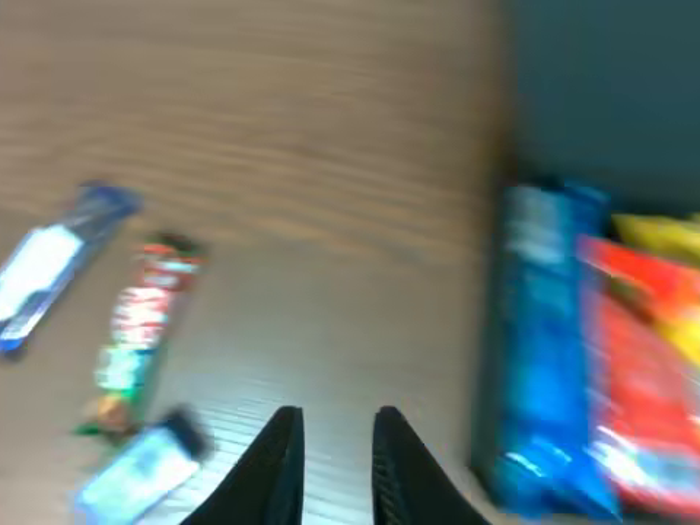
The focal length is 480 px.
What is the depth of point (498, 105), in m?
0.334
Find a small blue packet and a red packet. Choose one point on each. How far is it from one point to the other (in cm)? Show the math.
Small blue packet: pixel (142, 465), depth ≈ 29.8 cm
Red packet: pixel (646, 381), depth ≈ 23.9 cm
Difference across the image ≈ 28.9 cm
Depth difference = 29.8 - 23.9 = 5.9 cm
Total distance = sqrt(difference across the image^2 + depth difference^2) = sqrt(28.9^2 + 5.9^2) = 29.5 cm
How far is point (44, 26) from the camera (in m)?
0.360
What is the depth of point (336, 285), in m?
0.326
